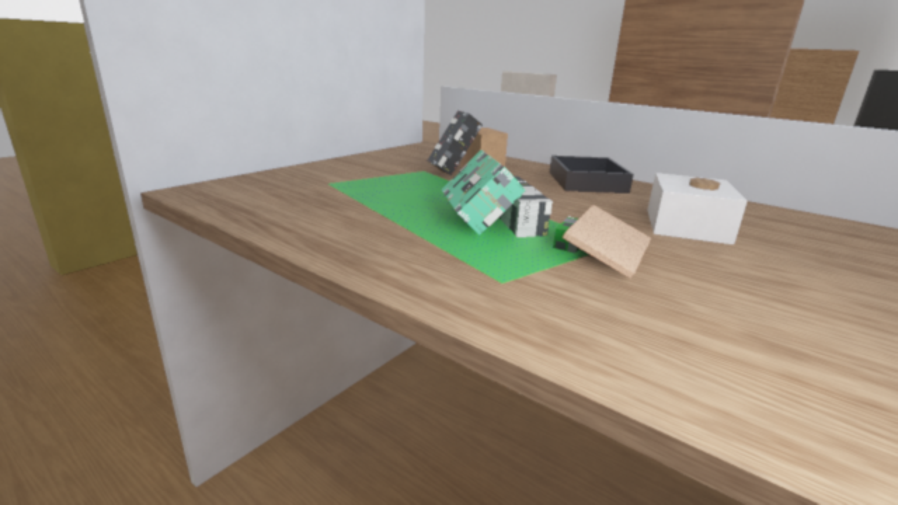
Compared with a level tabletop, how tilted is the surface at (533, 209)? roughly 89 degrees
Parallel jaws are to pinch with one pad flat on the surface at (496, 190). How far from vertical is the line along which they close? roughly 90 degrees
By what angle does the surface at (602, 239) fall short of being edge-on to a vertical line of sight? roughly 69 degrees
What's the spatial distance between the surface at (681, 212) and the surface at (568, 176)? roughly 244mm
